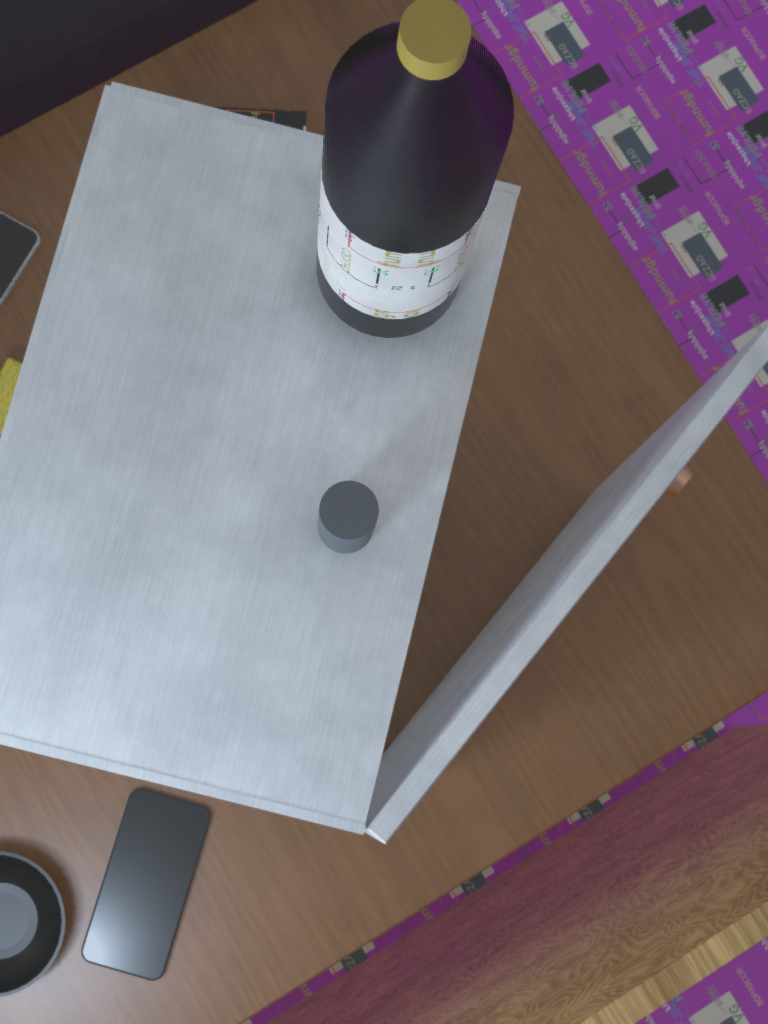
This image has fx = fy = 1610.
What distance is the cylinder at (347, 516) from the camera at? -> Somewhere near 0.891 m.
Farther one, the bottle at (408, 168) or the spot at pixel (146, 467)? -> I'd go with the spot at pixel (146, 467).
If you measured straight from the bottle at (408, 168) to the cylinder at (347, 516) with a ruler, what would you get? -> Close to 0.232 m.
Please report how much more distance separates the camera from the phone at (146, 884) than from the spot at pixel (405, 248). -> 0.652 m farther.
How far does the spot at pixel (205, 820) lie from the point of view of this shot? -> The camera is 1.470 m from the spot at pixel (205, 820).
